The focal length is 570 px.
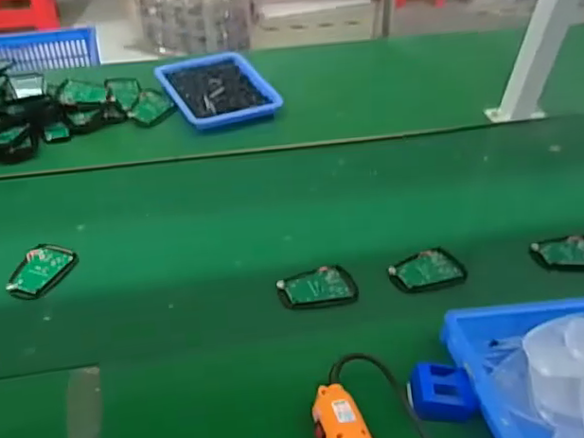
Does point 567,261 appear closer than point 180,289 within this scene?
No

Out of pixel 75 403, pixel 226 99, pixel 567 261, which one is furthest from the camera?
pixel 226 99

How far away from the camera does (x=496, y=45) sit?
174.3cm

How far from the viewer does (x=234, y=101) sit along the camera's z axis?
1.067m

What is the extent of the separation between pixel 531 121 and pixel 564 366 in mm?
597

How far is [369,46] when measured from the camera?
1.914 meters

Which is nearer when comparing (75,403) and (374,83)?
(75,403)

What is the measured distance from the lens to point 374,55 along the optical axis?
6.306ft

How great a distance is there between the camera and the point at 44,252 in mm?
735

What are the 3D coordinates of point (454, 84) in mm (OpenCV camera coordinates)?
(474, -390, 1835)

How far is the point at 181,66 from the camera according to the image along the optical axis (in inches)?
45.23

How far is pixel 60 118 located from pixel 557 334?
2.858ft

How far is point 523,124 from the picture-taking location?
1085mm

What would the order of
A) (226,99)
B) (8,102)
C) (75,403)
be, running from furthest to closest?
1. (226,99)
2. (8,102)
3. (75,403)

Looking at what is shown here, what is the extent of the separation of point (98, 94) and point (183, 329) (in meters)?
0.519

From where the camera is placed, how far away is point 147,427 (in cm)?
65.4

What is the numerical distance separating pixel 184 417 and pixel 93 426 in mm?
168

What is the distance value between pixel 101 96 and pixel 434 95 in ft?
3.815

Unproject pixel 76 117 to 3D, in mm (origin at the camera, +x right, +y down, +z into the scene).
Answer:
(-377, -174, 982)

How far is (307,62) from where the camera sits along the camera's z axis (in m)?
1.971

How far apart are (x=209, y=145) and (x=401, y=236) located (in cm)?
38.2

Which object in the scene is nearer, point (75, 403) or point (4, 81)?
point (75, 403)

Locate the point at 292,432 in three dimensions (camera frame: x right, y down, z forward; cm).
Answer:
(-0.1, 27.7, 70.8)
